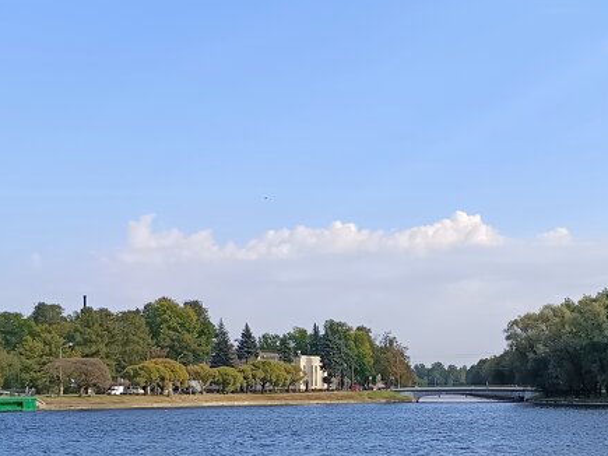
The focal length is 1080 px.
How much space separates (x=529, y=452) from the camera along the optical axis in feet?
179

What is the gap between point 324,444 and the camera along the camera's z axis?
68.1m

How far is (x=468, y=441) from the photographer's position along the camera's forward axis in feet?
224

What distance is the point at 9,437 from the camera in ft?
262
